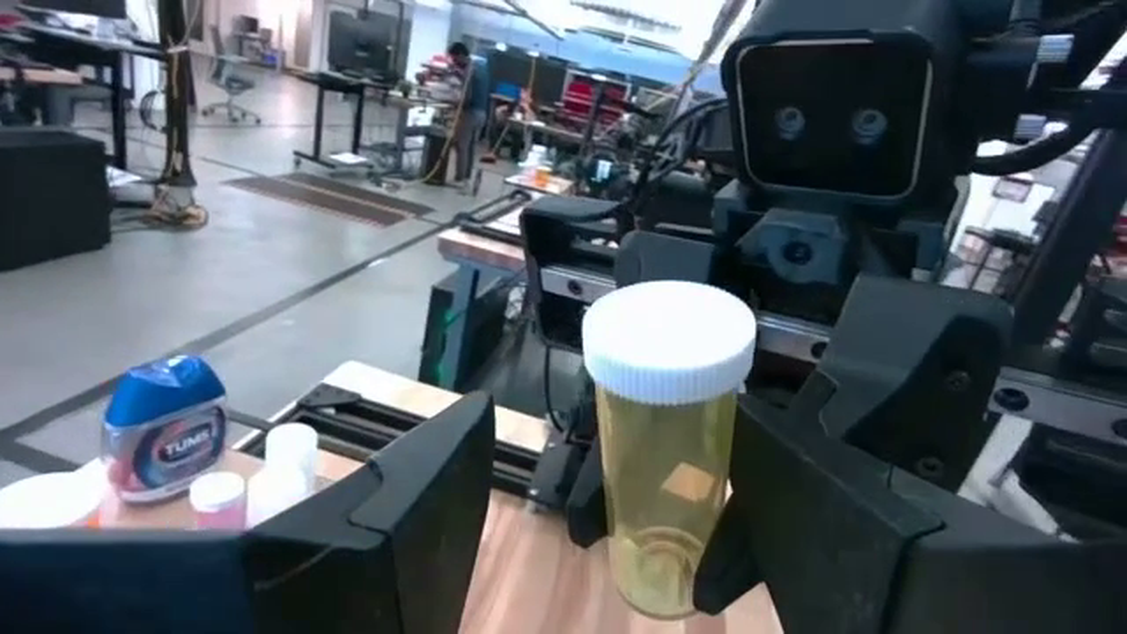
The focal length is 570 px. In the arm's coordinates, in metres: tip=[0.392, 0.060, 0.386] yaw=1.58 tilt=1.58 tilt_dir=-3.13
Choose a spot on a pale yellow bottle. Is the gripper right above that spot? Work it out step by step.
Pale yellow bottle: pixel (666, 328)
Spot straight below the gripper: (619, 420)
Error right in the image ≈ 0.004 m
Error up in the image ≈ -0.001 m
Image right, in the arm's axes = (cos(yaw), sin(yaw)) = (cos(1.58), sin(1.58)) = (-0.009, 1.000)
Image up, in the arm's axes = (-sin(yaw), cos(yaw)) = (-1.000, -0.009)
Move = error right * image right + error up * image up = 0.004 * (-0.009, 1.000) + (-0.001) * (-1.000, -0.009) = (0.001, 0.004) m
New position = tip + move = (0.392, 0.060) + (0.001, 0.004) = (0.393, 0.064) m
Length of the move = sqrt(0.001^2 + 0.004^2) = 0.004 m
Lined up (within 0.02 m)? 0.004 < 0.02, so yes
